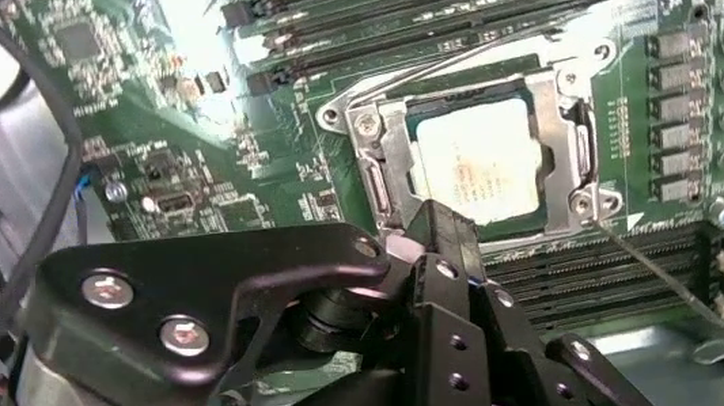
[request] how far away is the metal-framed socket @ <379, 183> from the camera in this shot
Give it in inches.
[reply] 7.8 in.
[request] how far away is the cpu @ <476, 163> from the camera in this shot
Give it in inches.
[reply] 7.5 in.
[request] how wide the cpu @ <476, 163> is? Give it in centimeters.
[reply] 4.6 cm.
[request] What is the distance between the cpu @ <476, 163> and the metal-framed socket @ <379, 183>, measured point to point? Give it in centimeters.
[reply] 3.6 cm.
